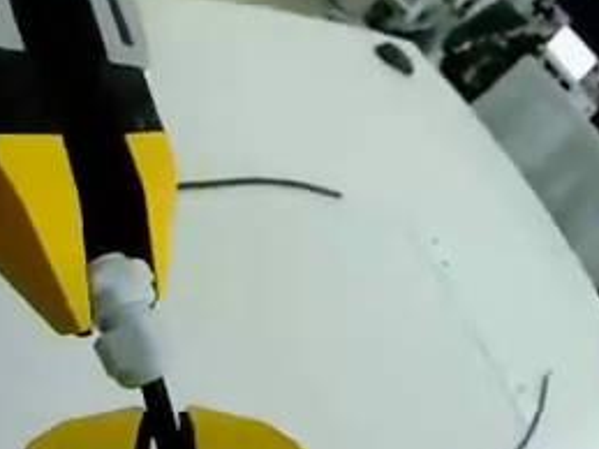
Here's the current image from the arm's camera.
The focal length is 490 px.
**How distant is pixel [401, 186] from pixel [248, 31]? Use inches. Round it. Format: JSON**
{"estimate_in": 12}

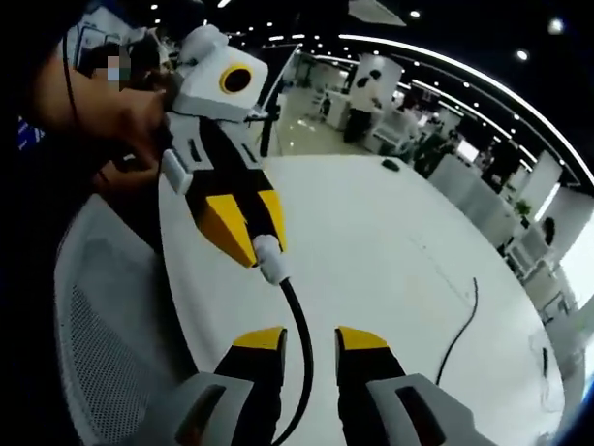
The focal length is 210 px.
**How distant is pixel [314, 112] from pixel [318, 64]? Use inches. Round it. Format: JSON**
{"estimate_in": 82}

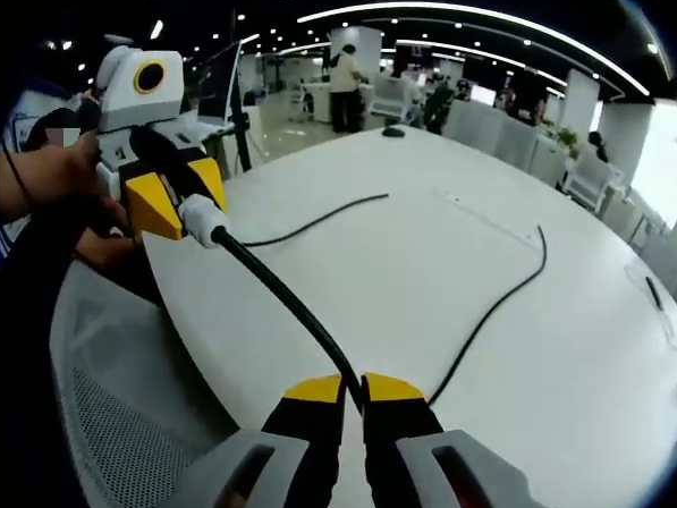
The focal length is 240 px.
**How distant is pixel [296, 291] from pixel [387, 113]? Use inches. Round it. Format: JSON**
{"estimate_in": 115}

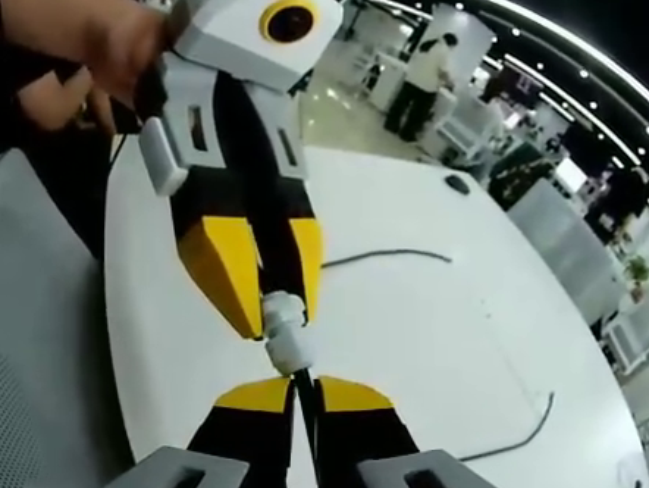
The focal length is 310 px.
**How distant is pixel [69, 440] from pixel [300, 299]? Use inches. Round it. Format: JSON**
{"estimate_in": 10}

